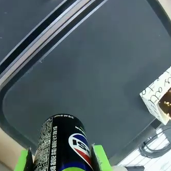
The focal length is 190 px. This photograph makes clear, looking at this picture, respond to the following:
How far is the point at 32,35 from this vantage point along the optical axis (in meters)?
0.266

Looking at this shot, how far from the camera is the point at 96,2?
0.277m

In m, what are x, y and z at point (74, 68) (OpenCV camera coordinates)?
(-0.017, -0.027, 0.297)

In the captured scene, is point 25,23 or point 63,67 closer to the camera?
point 25,23

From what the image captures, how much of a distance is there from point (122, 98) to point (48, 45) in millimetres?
158

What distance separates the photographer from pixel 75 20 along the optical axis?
27.7 centimetres

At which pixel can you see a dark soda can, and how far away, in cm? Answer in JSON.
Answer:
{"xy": [61, 142], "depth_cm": 12.8}

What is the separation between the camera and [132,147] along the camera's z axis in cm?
36.5

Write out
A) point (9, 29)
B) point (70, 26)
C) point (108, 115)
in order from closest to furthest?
point (9, 29) → point (70, 26) → point (108, 115)

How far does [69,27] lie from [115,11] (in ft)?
0.266

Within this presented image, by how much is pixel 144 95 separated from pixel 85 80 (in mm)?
113

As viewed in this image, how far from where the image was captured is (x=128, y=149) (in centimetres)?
36.6

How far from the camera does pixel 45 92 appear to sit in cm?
29.5

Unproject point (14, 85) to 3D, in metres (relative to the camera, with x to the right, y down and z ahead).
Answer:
(-0.111, -0.001, 0.279)

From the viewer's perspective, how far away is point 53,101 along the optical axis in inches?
11.92

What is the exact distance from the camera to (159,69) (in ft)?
1.104

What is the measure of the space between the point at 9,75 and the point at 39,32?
0.083 meters

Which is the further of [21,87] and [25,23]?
[21,87]
